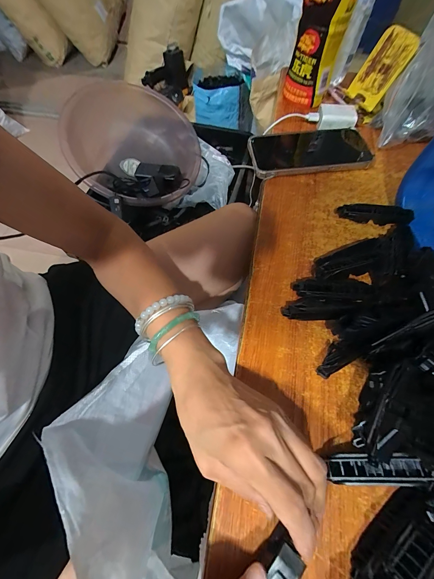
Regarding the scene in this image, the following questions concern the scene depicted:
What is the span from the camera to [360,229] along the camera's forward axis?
319 mm

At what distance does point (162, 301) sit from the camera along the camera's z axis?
0.795ft

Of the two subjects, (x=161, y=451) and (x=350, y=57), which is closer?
(x=350, y=57)

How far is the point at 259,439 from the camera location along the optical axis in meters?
0.160

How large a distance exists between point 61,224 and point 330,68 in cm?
44.3

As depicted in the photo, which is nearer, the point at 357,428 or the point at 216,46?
the point at 357,428

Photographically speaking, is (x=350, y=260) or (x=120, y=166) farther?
(x=120, y=166)

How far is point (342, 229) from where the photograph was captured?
1.047 feet

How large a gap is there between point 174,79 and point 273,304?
4.034 feet

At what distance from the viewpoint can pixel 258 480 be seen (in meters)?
0.150

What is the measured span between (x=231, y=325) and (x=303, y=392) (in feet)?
0.586

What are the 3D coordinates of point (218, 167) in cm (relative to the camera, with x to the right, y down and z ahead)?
(0.4, -36.5, 76.8)

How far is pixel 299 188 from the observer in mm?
352

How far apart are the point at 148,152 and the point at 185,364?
0.818 metres

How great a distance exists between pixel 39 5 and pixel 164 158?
168.5 cm

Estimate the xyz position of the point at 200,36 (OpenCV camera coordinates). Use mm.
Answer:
(-70, -1074, 1092)

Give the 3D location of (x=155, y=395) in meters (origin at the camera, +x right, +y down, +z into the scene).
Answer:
(-0.097, 0.169, 0.409)

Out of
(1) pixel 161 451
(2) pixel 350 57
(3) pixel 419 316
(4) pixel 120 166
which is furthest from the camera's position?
(4) pixel 120 166

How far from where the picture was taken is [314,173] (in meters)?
0.359

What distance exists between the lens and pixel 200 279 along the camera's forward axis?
0.367 metres

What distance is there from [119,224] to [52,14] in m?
2.236

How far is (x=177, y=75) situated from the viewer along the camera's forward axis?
1074 mm

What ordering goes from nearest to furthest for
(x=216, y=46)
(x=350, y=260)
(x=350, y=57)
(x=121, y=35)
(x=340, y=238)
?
(x=350, y=260)
(x=340, y=238)
(x=350, y=57)
(x=216, y=46)
(x=121, y=35)
